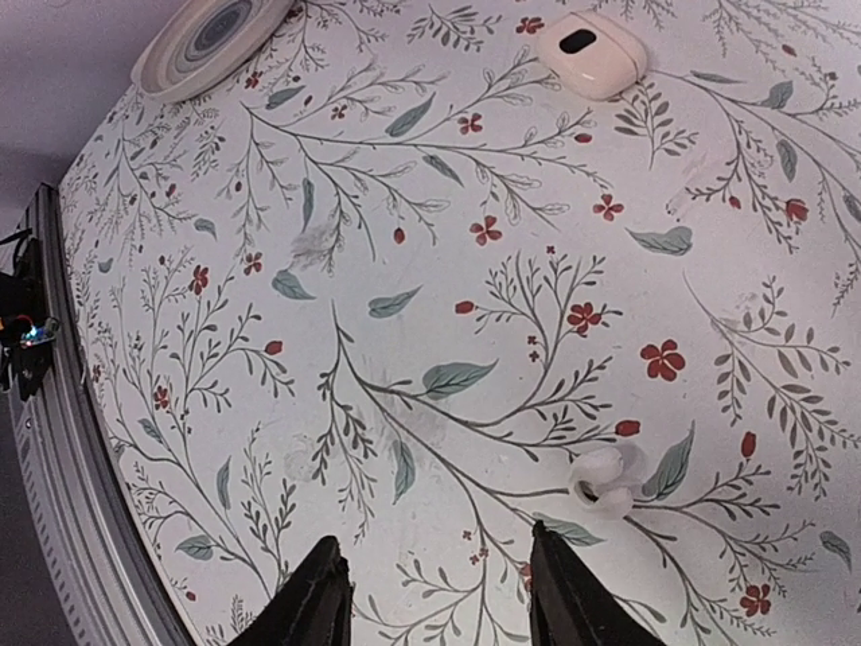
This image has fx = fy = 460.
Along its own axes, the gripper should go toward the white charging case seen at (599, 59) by 7.6 centimeters to the right and 11.9 centimeters up.
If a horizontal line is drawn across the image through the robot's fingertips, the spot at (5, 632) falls below it.
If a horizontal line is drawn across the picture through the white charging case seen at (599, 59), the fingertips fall below it.
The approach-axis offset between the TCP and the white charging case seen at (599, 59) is 14.8 centimeters.
